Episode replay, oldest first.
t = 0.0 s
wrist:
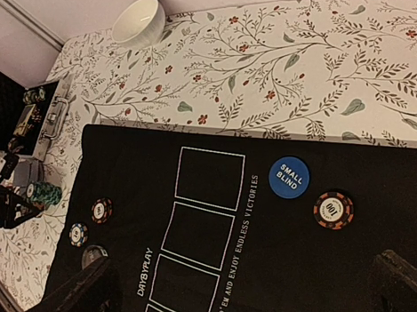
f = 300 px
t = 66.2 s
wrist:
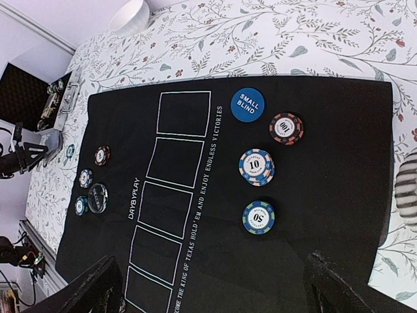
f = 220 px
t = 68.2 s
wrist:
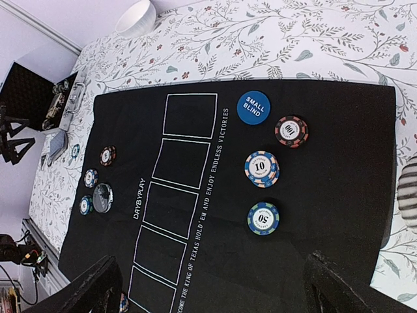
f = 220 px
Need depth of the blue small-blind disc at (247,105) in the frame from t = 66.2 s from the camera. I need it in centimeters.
29.9 cm.
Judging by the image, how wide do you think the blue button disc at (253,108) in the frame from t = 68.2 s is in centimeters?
4.7 cm.
